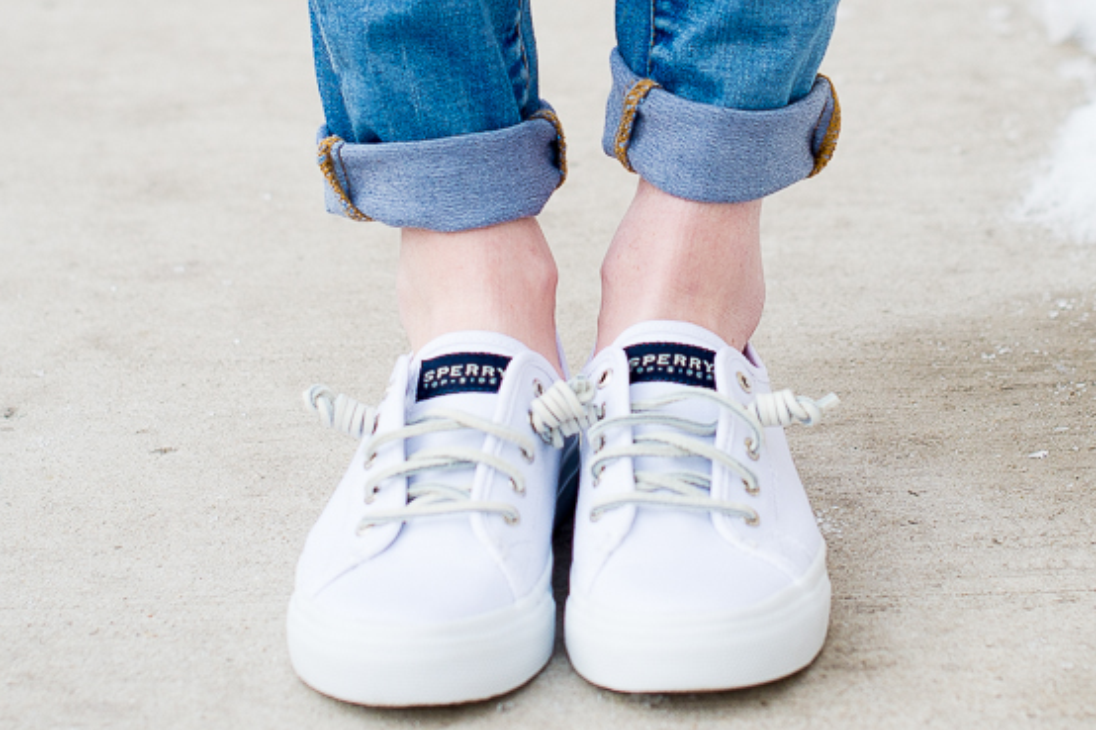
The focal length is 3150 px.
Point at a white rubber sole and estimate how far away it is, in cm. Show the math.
Location: (701, 641)
Endpoints: (566, 659), (823, 630)
Apparent size = √((823 - 566)² + (659 - 630)²) = 259 px
True size ≈ 9.8 cm
Depth = focal length × true size / apparent size = 3150 × 9.8 / 259 = 119.2 cm
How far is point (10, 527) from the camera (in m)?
1.316
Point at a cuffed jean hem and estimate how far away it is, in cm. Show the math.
Location: (448, 177)
Endpoints: (327, 184), (562, 167)
Apparent size = √((562 - 327)² + (184 - 167)²) = 236 px
True size ≈ 9.6 cm
Depth = focal length × true size / apparent size = 3150 × 9.6 / 236 = 128.1 cm
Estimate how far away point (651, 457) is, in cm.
124.5
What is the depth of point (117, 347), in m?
1.455
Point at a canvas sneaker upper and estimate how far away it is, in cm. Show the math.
Location: (434, 533)
Endpoints: (384, 705), (493, 333)
Apparent size = √((493 - 384)² + (705 - 333)²) = 388 px
True size ≈ 15.0 cm
Depth = focal length × true size / apparent size = 3150 × 15.0 / 388 = 121.8 cm
